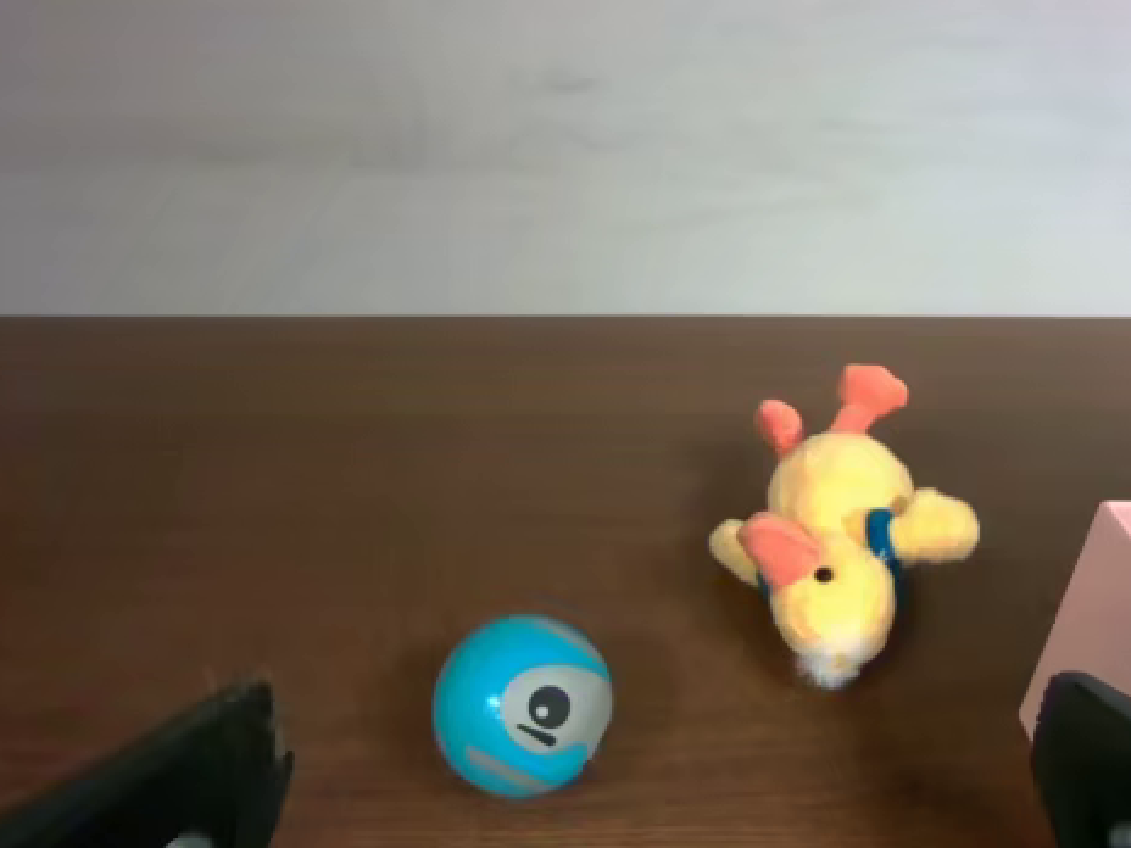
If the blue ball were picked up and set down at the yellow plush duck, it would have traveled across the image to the right.
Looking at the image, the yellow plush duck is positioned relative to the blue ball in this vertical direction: up.
